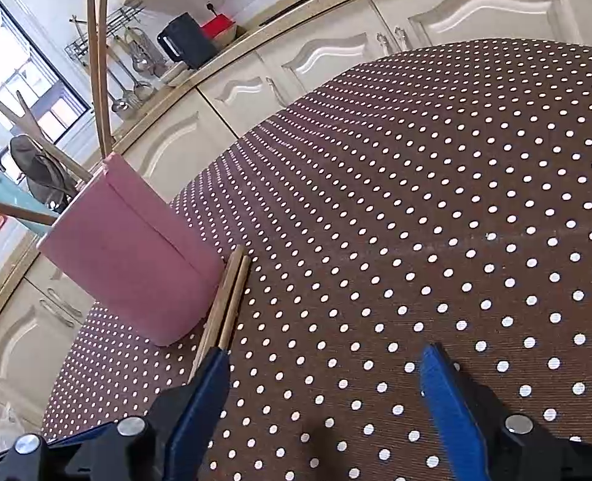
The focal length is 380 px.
Camera distance of the table at 505,219? No need to be exact. ~144 mm.
Which is farther out, the surface at 12,236 or the chopsticks at 218,312? The surface at 12,236.
camera to the holder at 126,257 distance pls
No need to be exact. ~207 mm.
Estimate the camera's range to the surface at 556,226. No need to be exact. ~125 mm.
